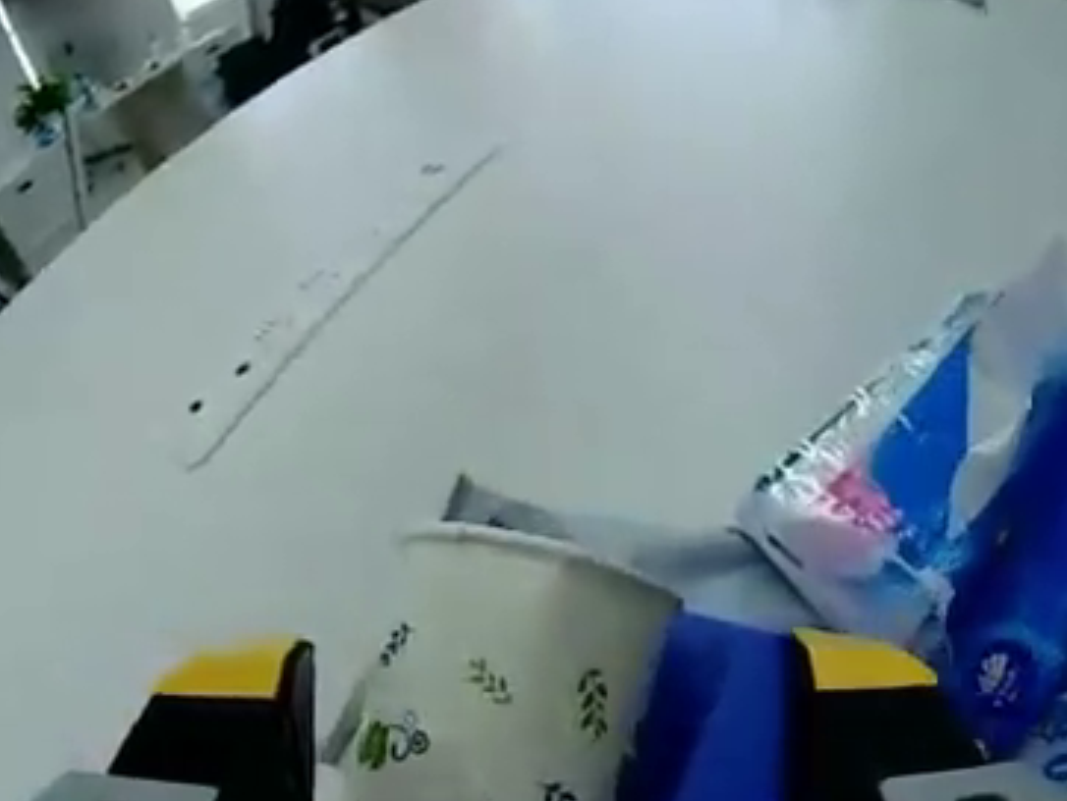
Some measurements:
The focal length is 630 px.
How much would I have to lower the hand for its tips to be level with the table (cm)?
I'd estimate 6.0 centimeters.
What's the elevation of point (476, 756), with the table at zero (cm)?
It's 7.3 centimeters up.
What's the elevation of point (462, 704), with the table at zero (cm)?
It's 7.6 centimeters up.
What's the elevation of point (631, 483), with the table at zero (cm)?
Its height is 0.0 centimeters.
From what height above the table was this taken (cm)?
It's 18.0 centimeters up.
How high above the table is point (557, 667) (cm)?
Its height is 7.5 centimeters.
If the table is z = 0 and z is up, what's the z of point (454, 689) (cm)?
It's 7.6 centimeters up.
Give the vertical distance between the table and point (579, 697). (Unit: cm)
Its height is 7.1 centimeters.
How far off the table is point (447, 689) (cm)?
Its height is 7.6 centimeters.
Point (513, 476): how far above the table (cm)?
Its height is 0.0 centimeters.
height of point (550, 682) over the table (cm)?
Its height is 7.5 centimeters.
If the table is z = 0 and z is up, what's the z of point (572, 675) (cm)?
Its height is 7.3 centimeters.
